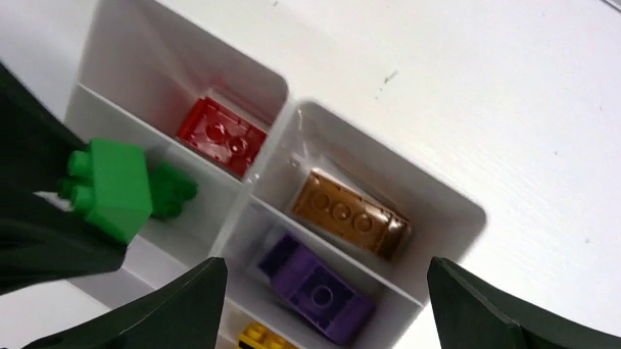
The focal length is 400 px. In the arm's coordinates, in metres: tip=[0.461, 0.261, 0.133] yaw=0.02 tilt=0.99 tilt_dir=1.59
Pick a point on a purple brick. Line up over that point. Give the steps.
Purple brick: at (330, 304)
Spot straight below the gripper: (327, 264)
Error right in the image ≈ 0.002 m
Error up in the image ≈ -0.024 m
Image right, in the arm's axes = (cos(yaw), sin(yaw)) = (cos(0.02), sin(0.02)) = (1.000, 0.020)
Image up, in the arm's axes = (-sin(yaw), cos(yaw)) = (-0.020, 1.000)
Move = error right · image right + error up · image up = 0.002 · (1.000, 0.020) + (-0.024) · (-0.020, 1.000) = (0.002, -0.024) m
Target = tip + move = (0.461, 0.261) + (0.002, -0.024) = (0.463, 0.237) m
Length of the move = √(0.002² + (-0.024)²) = 0.024 m
Lined up to begin with (within 0.02 m)? 0.024 ≥ 0.02, so no
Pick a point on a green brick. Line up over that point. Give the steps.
Green brick: at (105, 188)
Spot straight below the gripper: (327, 264)
Error right in the image ≈ -0.077 m
Error up in the image ≈ 0.028 m
Image right, in the arm's axes = (cos(yaw), sin(yaw)) = (cos(0.02), sin(0.02)) = (1.000, 0.020)
Image up, in the arm's axes = (-sin(yaw), cos(yaw)) = (-0.020, 1.000)
Move = error right · image right + error up · image up = -0.077 · (1.000, 0.020) + 0.028 · (-0.020, 1.000) = (-0.078, 0.026) m
Target = tip + move = (0.461, 0.261) + (-0.078, 0.026) = (0.383, 0.287) m
Length of the move = √((-0.078)² + 0.026²) = 0.082 m
Lined up to begin with (within 0.02 m)? 0.082 ≥ 0.02, so no
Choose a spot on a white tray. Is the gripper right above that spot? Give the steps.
White tray: at (150, 62)
Spot straight below the gripper: (327, 264)
Error right in the image ≈ -0.098 m
Error up in the image ≈ 0.112 m
Image right, in the arm's axes = (cos(yaw), sin(yaw)) = (cos(0.02), sin(0.02)) = (1.000, 0.020)
Image up, in the arm's axes = (-sin(yaw), cos(yaw)) = (-0.020, 1.000)
Move = error right · image right + error up · image up = -0.098 · (1.000, 0.020) + 0.112 · (-0.020, 1.000) = (-0.100, 0.110) m
Target = tip + move = (0.461, 0.261) + (-0.100, 0.110) = (0.361, 0.371) m
Length of the move = √((-0.100)² + 0.110²) = 0.149 m
Lined up (within 0.02 m)? 0.149 ≥ 0.02, so no
